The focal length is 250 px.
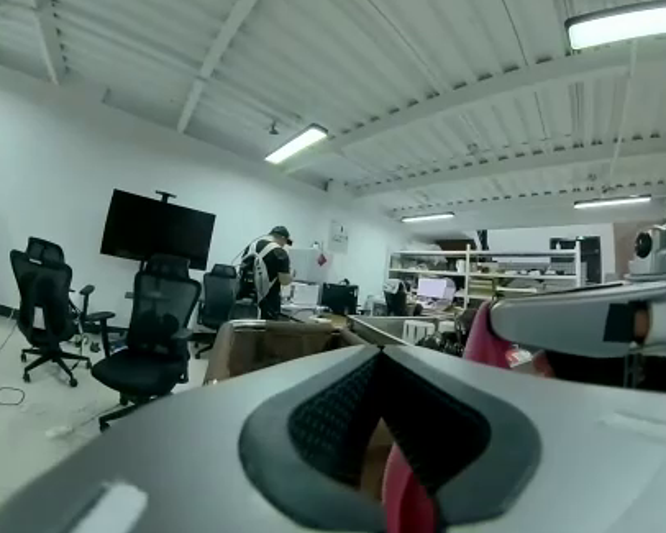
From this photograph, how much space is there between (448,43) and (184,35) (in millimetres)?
2354

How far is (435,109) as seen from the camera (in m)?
1.98

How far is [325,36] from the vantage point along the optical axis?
1500 millimetres

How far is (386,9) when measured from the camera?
3.788ft

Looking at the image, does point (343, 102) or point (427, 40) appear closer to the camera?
point (427, 40)

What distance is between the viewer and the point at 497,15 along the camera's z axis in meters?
0.92

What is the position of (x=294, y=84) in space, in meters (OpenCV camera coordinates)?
(-0.473, -1.824, 2.125)

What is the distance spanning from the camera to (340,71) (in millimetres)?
1864

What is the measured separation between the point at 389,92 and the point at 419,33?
2.391ft

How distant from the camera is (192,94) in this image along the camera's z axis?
2279mm

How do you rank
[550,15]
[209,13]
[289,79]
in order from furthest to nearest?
[289,79]
[209,13]
[550,15]

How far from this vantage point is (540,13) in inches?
29.98

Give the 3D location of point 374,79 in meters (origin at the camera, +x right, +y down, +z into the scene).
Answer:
(0.338, -1.751, 1.884)

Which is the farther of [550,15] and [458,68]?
[458,68]

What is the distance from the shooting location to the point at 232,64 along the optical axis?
6.296 feet

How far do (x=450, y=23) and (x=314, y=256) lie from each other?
3.28 meters

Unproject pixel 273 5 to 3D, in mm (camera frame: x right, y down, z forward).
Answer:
(-575, -1904, 1247)

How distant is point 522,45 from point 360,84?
155.0cm

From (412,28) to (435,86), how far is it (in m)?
0.68

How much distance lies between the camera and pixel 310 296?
290.8 centimetres

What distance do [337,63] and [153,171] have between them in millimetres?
2750

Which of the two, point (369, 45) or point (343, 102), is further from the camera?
point (343, 102)

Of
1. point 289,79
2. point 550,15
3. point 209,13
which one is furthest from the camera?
point 289,79
